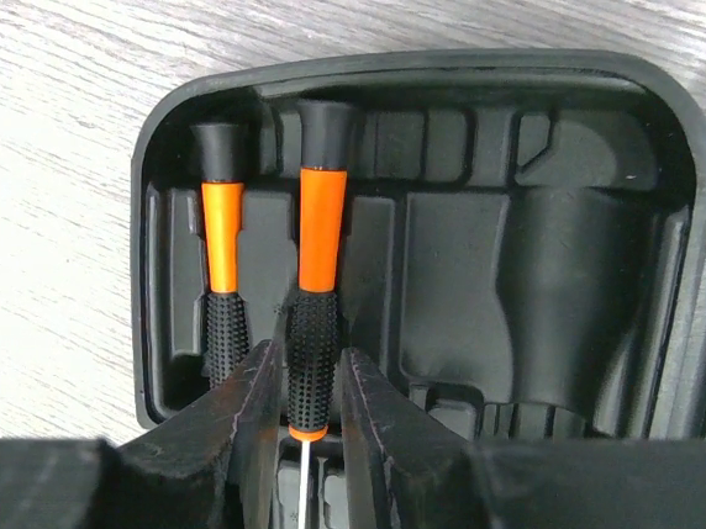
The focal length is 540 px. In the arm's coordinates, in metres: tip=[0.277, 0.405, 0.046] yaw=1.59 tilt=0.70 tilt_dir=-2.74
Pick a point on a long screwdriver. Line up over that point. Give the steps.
Long screwdriver: at (326, 116)
Spot straight below the gripper: (309, 357)
Error right in the picture ≈ 0.006 m
Error up in the picture ≈ 0.064 m
Picture right, in the arm's axes = (cos(yaw), sin(yaw)) = (cos(1.59), sin(1.59)) = (-0.019, 1.000)
Picture up, in the arm's axes = (-sin(yaw), cos(yaw)) = (-1.000, -0.019)
Move = error right * picture right + error up * picture up = 0.006 * (-0.019, 1.000) + 0.064 * (-1.000, -0.019) = (-0.064, 0.005) m
Target = tip + move = (0.277, 0.405) + (-0.064, 0.005) = (0.213, 0.410) m
Distance to move = sqrt((-0.064)^2 + 0.005^2) = 0.064 m
Lined up to begin with (within 0.02 m)? 0.064 >= 0.02, so no
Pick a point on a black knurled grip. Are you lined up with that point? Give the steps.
Black knurled grip: at (315, 311)
Spot straight below the gripper: (309, 357)
Error right in the picture ≈ 0.002 m
Error up in the picture ≈ 0.013 m
Picture right, in the arm's axes = (cos(yaw), sin(yaw)) = (cos(1.59), sin(1.59)) = (-0.019, 1.000)
Picture up, in the arm's axes = (-sin(yaw), cos(yaw)) = (-1.000, -0.019)
Move = error right * picture right + error up * picture up = 0.002 * (-0.019, 1.000) + 0.013 * (-1.000, -0.019) = (-0.013, 0.002) m
Target = tip + move = (0.277, 0.405) + (-0.013, 0.002) = (0.264, 0.407) m
Distance to move = sqrt((-0.013)^2 + 0.002^2) = 0.013 m
Lined up (within 0.02 m)? 0.013 < 0.02, so yes
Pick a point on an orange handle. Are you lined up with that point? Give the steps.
Orange handle: at (220, 194)
Spot straight below the gripper: (309, 357)
Error right in the picture ≈ -0.026 m
Error up in the picture ≈ 0.045 m
Picture right, in the arm's axes = (cos(yaw), sin(yaw)) = (cos(1.59), sin(1.59)) = (-0.019, 1.000)
Picture up, in the arm's axes = (-sin(yaw), cos(yaw)) = (-1.000, -0.019)
Move = error right * picture right + error up * picture up = -0.026 * (-0.019, 1.000) + 0.045 * (-1.000, -0.019) = (-0.045, -0.027) m
Target = tip + move = (0.277, 0.405) + (-0.045, -0.027) = (0.232, 0.378) m
Distance to move = sqrt((-0.045)^2 + (-0.027)^2) = 0.052 m
Lined up (within 0.02 m)? 0.052 >= 0.02, so no
